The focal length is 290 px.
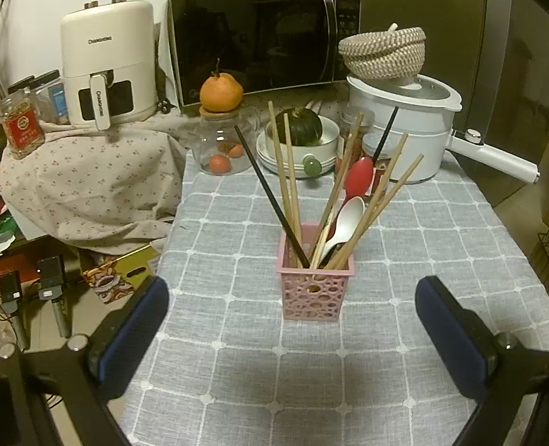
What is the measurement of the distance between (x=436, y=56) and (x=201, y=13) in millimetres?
589

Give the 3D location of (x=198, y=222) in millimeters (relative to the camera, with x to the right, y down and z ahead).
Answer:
(-126, 0, 476)

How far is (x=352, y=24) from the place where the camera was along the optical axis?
1.865ft

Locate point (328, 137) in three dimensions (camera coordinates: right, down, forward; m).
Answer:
(0.108, -0.171, 0.563)

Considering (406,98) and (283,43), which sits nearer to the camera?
(406,98)

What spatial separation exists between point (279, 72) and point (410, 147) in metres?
0.334

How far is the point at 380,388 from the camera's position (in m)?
0.267

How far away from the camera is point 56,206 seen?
1.796 feet

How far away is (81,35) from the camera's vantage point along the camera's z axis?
1.355 ft

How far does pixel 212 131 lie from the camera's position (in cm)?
53.0

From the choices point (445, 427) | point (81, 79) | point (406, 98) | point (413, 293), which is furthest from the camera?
point (81, 79)

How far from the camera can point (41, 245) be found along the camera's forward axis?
62.6 cm

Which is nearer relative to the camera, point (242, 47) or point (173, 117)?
point (242, 47)

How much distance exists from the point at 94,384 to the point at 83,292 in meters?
0.858

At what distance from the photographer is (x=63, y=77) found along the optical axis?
484 mm

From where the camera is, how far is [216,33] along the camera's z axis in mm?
486

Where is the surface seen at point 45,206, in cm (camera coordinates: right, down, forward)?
(-53.7, -2.5, 53.1)

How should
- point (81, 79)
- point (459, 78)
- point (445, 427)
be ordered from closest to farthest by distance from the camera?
point (445, 427) < point (81, 79) < point (459, 78)

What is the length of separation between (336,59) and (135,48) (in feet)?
1.544

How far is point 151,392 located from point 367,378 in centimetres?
23.9

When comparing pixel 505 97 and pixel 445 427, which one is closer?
pixel 445 427

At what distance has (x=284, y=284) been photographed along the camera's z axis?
0.980 ft

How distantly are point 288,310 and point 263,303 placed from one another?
0.140 ft
